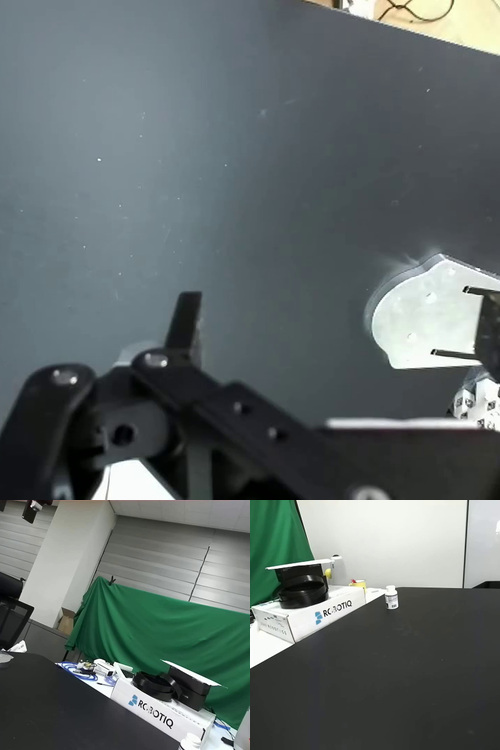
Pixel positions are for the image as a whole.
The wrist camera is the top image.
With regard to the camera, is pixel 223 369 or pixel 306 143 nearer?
pixel 306 143

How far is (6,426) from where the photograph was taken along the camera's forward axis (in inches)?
3.63

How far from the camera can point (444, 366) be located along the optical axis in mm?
805

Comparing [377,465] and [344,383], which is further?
[344,383]

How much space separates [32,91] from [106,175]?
4.52 inches

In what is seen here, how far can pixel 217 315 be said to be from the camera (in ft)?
2.319

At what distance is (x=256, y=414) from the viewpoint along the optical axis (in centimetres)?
8.9

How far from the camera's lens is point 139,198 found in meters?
0.609

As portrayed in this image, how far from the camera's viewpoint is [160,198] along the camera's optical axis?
611mm

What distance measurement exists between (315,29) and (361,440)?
0.529m

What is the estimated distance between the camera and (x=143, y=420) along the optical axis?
0.113 metres

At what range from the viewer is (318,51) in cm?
55.6

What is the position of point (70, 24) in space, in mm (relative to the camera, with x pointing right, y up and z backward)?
(-179, 226, -509)

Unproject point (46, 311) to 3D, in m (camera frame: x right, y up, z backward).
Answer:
(-0.266, -0.079, -0.664)

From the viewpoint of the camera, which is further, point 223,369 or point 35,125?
point 223,369

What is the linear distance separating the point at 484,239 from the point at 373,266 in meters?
0.159

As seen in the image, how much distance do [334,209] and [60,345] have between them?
0.411 meters
